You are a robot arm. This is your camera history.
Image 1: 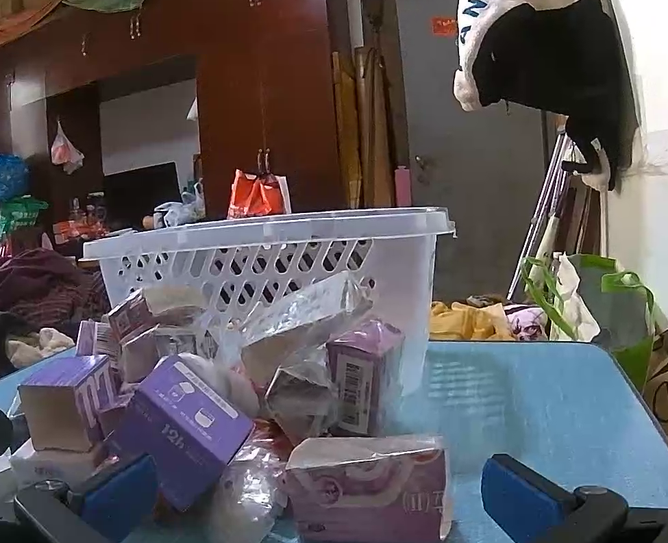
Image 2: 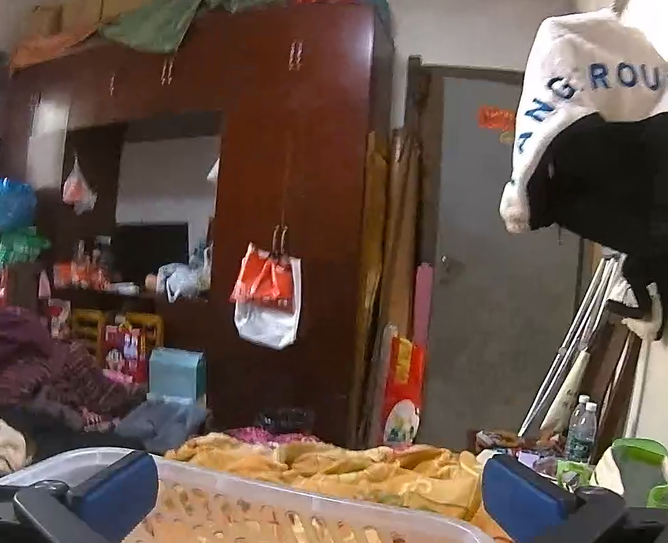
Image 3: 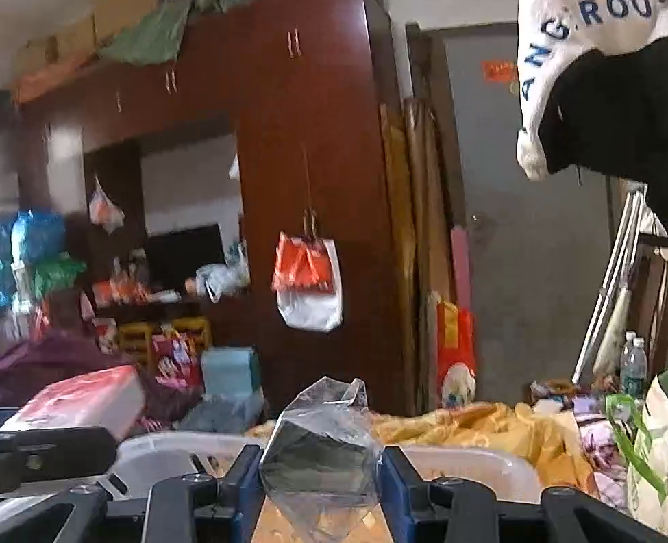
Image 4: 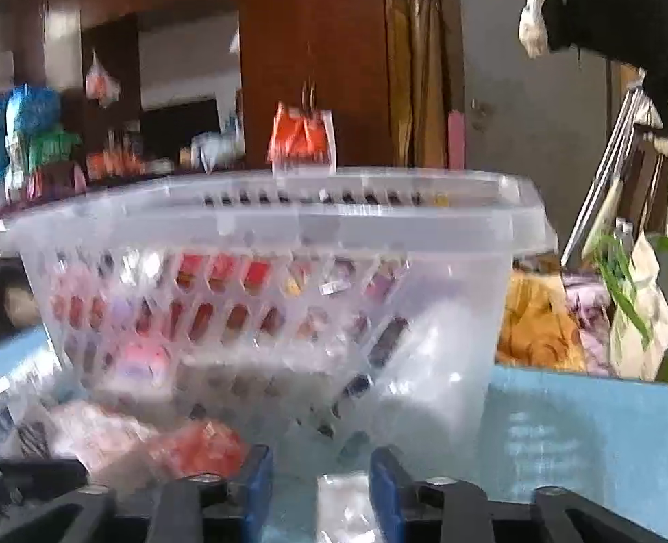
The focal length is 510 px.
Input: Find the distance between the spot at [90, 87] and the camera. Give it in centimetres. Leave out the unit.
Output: 290.8
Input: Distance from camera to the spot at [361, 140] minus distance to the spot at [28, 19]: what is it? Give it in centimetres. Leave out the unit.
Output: -45.0
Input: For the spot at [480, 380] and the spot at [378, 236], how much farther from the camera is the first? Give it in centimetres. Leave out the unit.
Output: 3.6
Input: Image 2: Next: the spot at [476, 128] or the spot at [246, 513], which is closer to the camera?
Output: spot at [246, 513]
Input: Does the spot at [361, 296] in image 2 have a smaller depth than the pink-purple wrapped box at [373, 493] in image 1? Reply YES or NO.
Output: NO.
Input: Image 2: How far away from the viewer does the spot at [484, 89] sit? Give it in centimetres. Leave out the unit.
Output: 255.7
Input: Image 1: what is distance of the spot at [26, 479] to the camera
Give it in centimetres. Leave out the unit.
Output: 22.7
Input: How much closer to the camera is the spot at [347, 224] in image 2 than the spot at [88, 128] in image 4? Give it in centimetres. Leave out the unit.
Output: 54.6
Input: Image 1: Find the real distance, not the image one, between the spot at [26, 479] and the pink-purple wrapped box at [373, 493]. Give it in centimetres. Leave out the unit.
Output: 19.2
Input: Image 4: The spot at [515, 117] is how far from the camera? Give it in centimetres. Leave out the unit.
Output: 246.2
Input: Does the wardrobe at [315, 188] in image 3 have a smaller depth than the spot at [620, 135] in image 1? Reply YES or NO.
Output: NO.
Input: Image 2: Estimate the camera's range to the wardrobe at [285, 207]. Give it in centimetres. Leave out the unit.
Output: 250.6
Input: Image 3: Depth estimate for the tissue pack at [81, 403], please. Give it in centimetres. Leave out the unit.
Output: 18.3
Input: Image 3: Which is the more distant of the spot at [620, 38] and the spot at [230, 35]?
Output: spot at [230, 35]
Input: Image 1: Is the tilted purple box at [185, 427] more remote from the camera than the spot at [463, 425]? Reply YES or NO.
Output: NO.
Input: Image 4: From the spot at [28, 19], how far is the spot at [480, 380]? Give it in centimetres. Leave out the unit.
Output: 400.9
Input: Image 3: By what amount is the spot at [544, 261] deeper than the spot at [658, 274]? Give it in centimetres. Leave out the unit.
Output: 112.9
